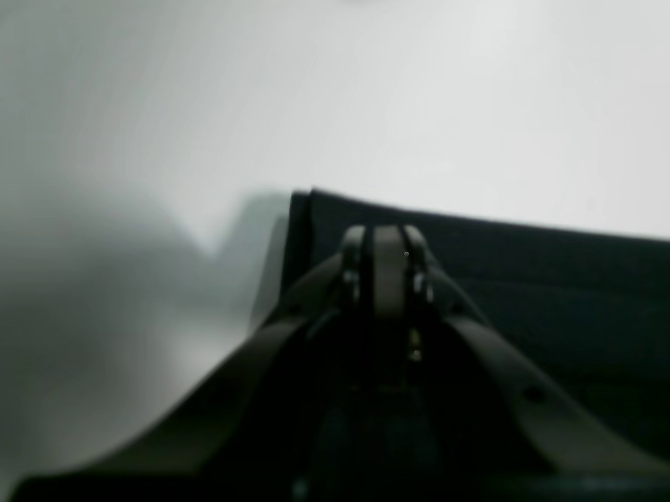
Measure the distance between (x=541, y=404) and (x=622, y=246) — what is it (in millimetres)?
199

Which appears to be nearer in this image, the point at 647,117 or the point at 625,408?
the point at 625,408

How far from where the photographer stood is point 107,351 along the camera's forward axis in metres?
0.219

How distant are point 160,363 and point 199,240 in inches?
2.81

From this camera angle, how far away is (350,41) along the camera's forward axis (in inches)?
10.43

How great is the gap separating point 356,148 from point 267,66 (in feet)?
0.273

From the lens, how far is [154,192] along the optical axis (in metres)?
0.240

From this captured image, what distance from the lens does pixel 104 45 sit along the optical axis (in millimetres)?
263

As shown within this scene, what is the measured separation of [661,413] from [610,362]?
0.037 metres

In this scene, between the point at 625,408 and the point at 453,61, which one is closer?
the point at 625,408

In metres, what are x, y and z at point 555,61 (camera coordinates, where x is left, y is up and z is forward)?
(-0.161, 0.140, 0.261)

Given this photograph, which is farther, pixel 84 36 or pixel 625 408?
pixel 84 36

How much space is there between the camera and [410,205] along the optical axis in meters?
0.235

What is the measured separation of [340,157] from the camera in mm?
244

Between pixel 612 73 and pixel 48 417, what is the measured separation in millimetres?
416

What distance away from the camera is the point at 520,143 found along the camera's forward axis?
0.245 meters

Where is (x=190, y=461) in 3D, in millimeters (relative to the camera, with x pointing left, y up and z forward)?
(18, -27, 51)

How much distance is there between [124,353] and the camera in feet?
0.717

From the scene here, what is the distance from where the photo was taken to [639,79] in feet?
0.840

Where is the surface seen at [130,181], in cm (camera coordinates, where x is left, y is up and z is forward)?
(12.0, 4.1, 24.1)

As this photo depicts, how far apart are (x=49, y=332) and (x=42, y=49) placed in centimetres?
18.0
